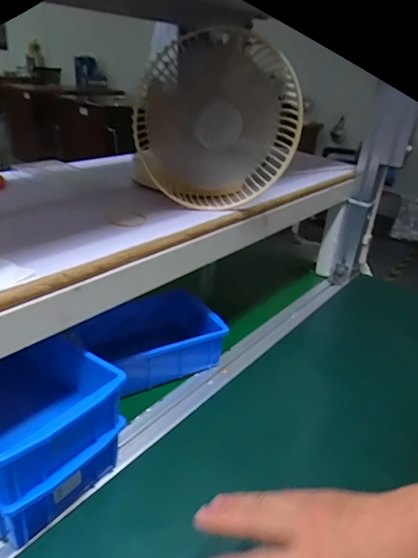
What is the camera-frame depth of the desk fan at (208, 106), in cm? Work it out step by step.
Edges: (220, 26), (220, 210)
Physical span across the view: about 23.6 cm
Span in pixels = 210 - 26 = 184 px
Focal length: about 430 px
Depth = focal length * physical span / span in pixels = 430 * 23.6 / 184 = 55.2 cm
